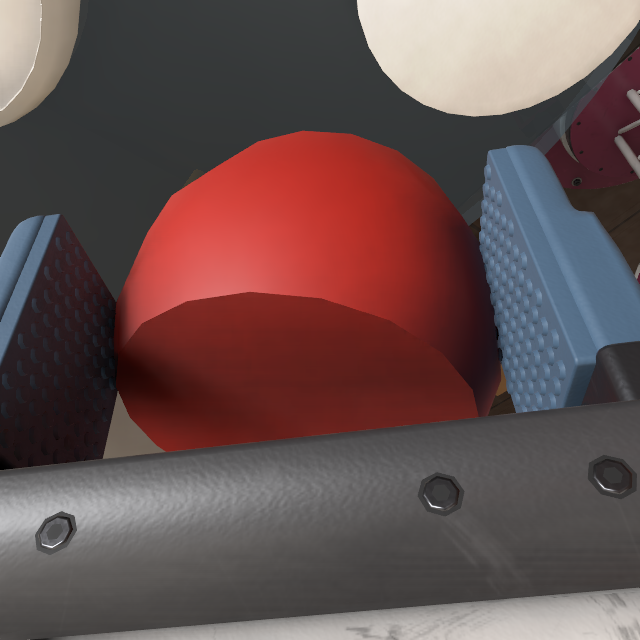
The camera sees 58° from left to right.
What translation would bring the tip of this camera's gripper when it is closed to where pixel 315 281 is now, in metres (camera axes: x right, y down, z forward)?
(0.007, 0.009, -0.030)

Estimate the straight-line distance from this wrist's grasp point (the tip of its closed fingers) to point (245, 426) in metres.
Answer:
0.041

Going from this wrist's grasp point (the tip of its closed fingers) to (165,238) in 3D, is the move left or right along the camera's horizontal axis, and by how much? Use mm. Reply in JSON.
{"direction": "left", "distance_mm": 23}

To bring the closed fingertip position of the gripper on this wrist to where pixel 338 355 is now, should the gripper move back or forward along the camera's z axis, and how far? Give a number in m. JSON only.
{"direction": "back", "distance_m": 0.021}

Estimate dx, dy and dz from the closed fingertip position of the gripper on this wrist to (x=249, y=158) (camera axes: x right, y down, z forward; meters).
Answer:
(-0.007, -0.018, -0.008)

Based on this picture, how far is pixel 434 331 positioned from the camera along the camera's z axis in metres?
0.105

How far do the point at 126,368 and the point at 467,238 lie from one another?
0.077m

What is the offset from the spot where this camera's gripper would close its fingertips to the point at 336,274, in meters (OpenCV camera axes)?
(0.011, 0.008, -0.029)

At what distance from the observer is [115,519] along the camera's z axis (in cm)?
6.5

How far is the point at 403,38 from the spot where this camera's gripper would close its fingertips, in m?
0.453

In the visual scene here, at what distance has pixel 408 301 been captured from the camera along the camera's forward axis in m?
0.103

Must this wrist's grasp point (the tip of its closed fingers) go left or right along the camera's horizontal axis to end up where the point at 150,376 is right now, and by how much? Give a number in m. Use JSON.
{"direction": "left", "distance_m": 0.028}

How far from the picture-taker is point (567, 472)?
61 millimetres

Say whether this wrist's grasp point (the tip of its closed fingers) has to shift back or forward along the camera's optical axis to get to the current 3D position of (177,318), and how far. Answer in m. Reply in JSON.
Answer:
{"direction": "back", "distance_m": 0.022}

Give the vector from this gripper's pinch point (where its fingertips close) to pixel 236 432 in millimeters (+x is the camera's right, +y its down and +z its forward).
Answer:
(-12, 42, 5)

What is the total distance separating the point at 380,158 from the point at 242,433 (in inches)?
2.75

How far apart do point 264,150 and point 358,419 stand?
6.2 cm

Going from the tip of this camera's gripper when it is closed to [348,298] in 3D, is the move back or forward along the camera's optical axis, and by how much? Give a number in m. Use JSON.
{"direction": "back", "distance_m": 0.030}

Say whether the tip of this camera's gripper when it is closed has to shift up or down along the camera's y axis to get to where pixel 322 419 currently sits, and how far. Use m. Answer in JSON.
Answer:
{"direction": "down", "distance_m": 0.037}

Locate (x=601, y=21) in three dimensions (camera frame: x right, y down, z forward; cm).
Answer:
(24.6, -26.1, 50.6)
